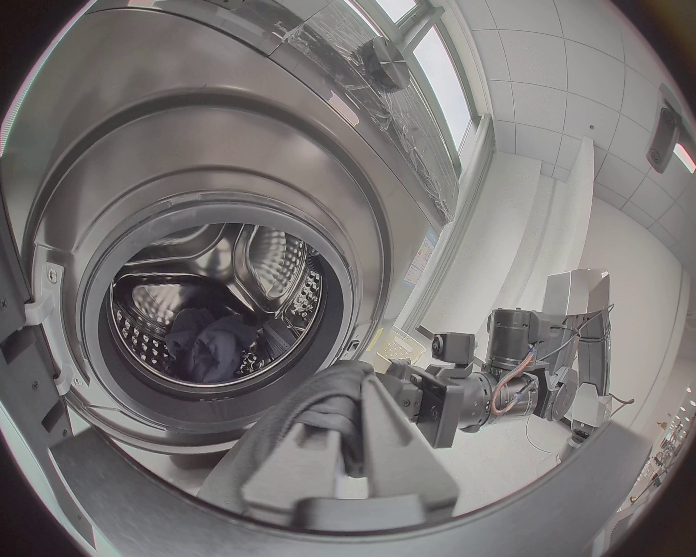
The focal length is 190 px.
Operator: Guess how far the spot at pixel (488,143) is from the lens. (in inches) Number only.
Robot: 62.3
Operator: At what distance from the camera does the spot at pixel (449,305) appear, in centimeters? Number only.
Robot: 217.3
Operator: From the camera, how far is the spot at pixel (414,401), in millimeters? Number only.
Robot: 139
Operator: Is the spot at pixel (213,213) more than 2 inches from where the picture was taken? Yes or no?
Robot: Yes.
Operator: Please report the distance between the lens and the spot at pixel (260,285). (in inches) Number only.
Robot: 18.7
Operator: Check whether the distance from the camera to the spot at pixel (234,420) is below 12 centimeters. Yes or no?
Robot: No.
